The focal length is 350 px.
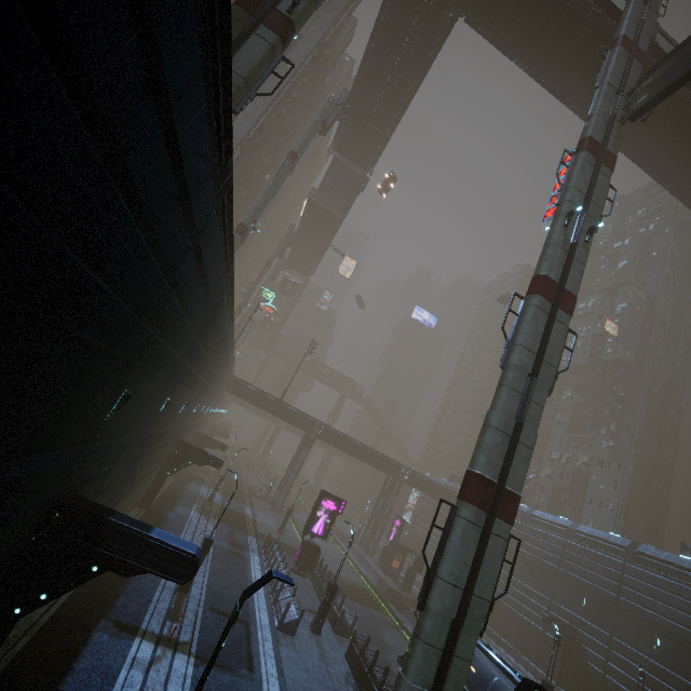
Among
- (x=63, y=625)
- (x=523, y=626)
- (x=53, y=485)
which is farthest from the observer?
(x=523, y=626)

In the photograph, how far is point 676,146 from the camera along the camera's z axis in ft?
89.6

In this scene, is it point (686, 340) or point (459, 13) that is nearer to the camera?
point (459, 13)

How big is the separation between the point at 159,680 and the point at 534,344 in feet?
57.9

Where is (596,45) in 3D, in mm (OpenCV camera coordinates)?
(17676, -21097, 24328)

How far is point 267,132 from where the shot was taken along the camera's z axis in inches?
1603

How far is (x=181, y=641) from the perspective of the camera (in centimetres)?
1320

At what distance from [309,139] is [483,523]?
3448cm

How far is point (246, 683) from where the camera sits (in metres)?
12.7

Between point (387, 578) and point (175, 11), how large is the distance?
45.4m

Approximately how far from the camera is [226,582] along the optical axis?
63.4 feet

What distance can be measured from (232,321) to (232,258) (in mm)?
9994

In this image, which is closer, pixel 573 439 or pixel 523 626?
pixel 523 626

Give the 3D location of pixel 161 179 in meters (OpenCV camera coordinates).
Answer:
(-2.60, -2.34, 4.88)

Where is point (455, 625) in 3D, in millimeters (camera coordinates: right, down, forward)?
(3534, 9034, 11141)

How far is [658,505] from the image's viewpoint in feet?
163

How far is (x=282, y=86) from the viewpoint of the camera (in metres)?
35.5

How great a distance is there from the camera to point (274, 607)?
1919 centimetres

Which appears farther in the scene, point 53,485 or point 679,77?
point 679,77

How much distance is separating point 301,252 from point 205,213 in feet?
189

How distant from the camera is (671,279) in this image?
60094 millimetres

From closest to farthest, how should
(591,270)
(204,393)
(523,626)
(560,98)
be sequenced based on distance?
1. (204,393)
2. (560,98)
3. (523,626)
4. (591,270)

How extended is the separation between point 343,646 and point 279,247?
50178 mm
